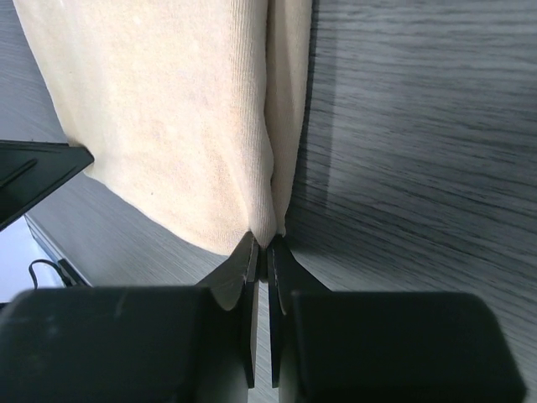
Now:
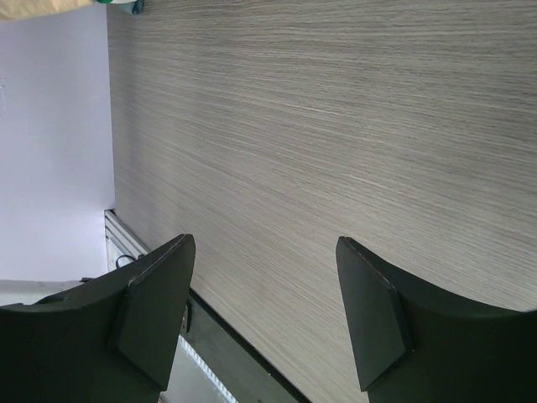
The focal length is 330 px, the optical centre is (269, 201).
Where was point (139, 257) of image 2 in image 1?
[60, 261]
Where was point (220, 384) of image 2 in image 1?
out of view
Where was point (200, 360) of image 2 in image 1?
hidden
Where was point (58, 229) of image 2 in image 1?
out of view
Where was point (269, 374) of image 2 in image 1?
out of view
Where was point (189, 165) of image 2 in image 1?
hidden
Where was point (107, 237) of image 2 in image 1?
[33, 238]
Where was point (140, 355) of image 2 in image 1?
on the gripper
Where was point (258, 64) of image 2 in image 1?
out of view
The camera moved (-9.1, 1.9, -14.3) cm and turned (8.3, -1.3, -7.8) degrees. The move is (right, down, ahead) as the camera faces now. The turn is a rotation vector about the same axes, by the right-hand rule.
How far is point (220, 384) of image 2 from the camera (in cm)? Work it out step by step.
Same point in image 1: out of view, so can't triangulate
Depth by eye ≈ 54.5 cm
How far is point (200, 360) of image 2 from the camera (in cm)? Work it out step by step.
Same point in image 1: hidden, so can't triangulate
Depth by eye ≈ 58.3 cm
